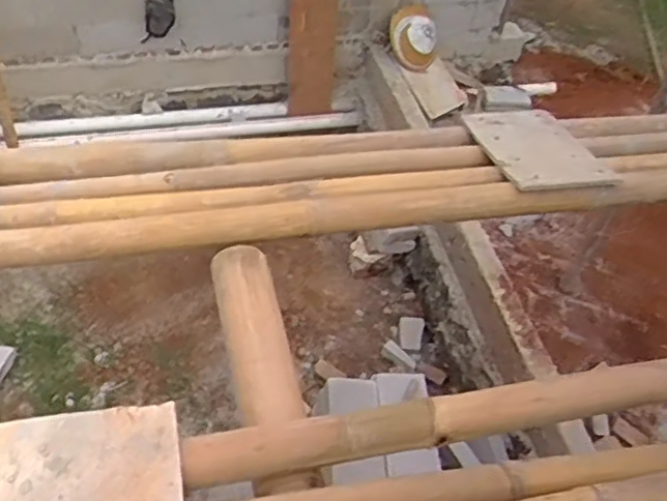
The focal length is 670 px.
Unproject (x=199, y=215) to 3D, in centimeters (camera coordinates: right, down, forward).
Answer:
(-19.3, -5.0, 96.5)

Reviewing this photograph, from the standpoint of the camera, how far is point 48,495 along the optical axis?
25.36 inches

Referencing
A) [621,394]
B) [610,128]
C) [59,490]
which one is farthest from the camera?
[610,128]

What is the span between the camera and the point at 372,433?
0.740 metres

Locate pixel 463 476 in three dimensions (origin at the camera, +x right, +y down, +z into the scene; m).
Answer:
(0.142, 0.247, 0.732)

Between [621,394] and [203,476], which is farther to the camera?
[621,394]

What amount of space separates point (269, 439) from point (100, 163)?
24.38 inches

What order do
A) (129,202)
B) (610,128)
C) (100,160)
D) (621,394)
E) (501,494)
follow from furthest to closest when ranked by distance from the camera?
(610,128)
(100,160)
(129,202)
(621,394)
(501,494)

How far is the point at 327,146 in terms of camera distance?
3.985 ft

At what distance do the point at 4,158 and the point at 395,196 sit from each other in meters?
0.630

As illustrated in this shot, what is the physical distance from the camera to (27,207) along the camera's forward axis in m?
0.974

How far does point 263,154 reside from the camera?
1.217 meters

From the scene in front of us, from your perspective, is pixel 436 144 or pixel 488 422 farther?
pixel 436 144

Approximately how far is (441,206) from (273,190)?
0.873 feet

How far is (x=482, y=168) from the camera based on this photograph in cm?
115.5

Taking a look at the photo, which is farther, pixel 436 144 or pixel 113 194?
pixel 436 144

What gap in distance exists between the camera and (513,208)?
1109 mm

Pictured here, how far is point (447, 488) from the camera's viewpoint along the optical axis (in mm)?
722

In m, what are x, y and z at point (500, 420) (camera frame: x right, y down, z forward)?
(0.194, 0.197, 0.778)

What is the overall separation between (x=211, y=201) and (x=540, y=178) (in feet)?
1.726

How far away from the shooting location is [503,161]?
1159mm

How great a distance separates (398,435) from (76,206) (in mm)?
596

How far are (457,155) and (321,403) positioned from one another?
1859 mm
